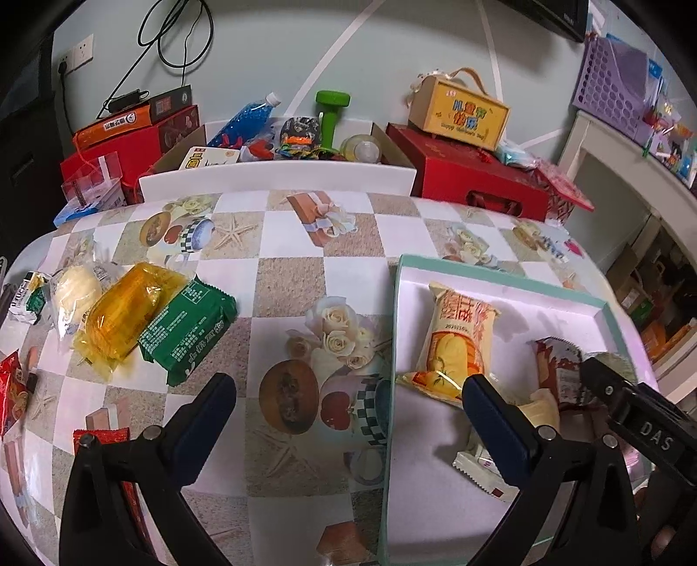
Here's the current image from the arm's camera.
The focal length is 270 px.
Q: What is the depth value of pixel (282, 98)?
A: 47.0 centimeters
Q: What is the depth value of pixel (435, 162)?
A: 38.4 centimeters
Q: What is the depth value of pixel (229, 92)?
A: 42.9 centimeters
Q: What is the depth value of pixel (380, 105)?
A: 50.5 centimeters
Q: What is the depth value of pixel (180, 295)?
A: 17.5 centimeters
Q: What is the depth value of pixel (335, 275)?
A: 24.0 centimeters
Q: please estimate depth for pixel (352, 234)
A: 27.5 centimeters
